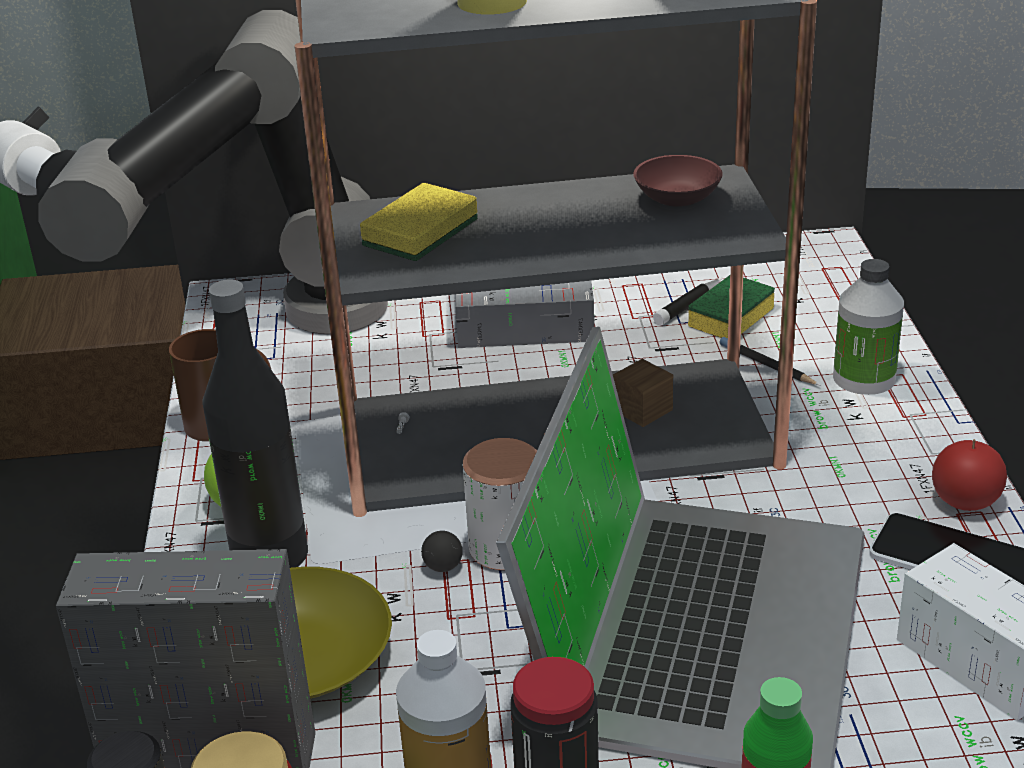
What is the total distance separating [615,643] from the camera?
54.18 inches

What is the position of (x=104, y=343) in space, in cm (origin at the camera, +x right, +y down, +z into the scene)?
(-79.3, -7.9, 300.3)

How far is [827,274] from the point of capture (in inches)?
76.58

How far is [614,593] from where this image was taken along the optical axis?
1.434 meters

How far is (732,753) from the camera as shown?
49.69 inches

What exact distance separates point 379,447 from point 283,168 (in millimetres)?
366

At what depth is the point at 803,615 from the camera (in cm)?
139.8

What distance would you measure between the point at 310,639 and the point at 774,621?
16.61 inches

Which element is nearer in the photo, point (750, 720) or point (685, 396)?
point (750, 720)

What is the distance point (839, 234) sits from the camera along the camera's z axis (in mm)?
2033

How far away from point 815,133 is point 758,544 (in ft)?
2.285

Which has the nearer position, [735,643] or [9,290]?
[735,643]

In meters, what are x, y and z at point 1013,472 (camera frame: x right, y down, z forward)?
(0.955, 0.169, 2.941)

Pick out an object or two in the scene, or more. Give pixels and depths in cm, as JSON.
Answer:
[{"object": "jar", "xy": [554, 715], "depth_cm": 116.5}, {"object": "box", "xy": [188, 648], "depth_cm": 118.4}]

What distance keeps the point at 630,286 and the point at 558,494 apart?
0.673 metres

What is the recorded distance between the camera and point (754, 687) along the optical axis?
1324 millimetres

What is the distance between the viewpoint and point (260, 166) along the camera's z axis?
1.924 metres

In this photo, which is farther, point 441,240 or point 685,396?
point 685,396
